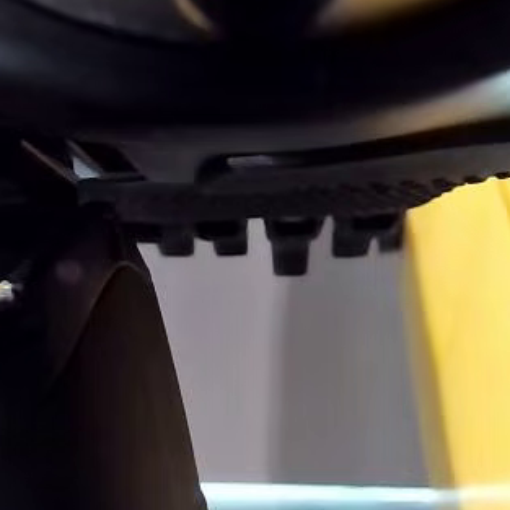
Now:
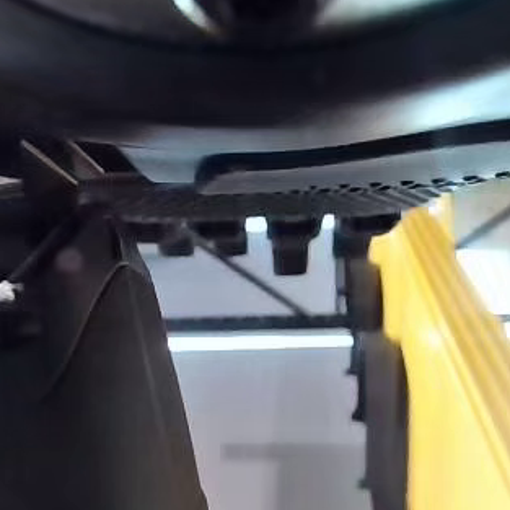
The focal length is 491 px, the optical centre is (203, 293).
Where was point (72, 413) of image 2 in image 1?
on the gripper
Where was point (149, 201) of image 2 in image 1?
on the gripper
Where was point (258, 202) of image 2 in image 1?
on the gripper
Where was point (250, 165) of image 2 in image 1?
on the gripper
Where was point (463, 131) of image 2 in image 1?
on the gripper
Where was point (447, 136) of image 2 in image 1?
on the gripper
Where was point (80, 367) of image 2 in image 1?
on the gripper
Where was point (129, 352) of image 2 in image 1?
on the gripper
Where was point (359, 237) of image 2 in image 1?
on the gripper
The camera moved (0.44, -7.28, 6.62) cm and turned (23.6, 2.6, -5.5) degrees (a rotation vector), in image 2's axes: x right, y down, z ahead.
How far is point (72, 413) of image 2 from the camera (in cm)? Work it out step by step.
Match in image 1: it moves with the camera, so can't triangulate
Depth ≈ 6.0 cm
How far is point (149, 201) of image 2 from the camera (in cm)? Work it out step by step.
Match in image 1: it moves with the camera, so can't triangulate
Depth ≈ 7.7 cm
